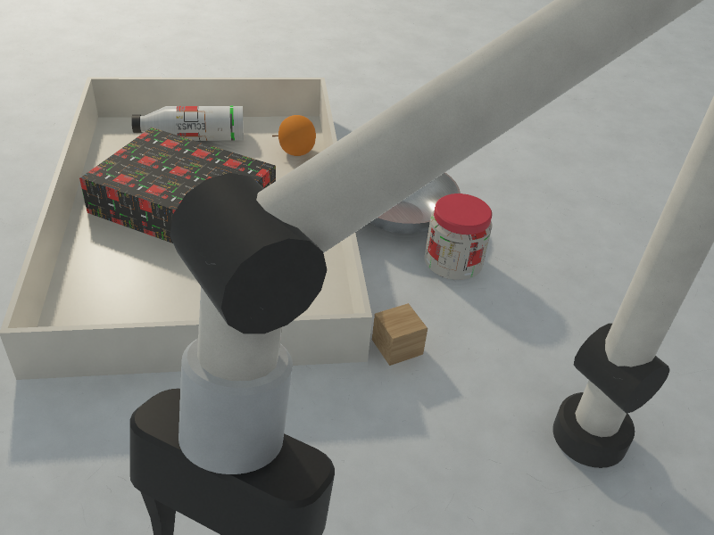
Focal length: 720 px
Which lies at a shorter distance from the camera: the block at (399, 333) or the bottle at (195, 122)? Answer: the block
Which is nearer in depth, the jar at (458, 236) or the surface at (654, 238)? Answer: the surface at (654, 238)
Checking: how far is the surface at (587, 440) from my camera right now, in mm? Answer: approx. 755 mm
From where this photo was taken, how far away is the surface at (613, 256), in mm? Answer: approx. 1053 mm
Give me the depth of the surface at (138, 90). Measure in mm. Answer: approx. 1233 mm
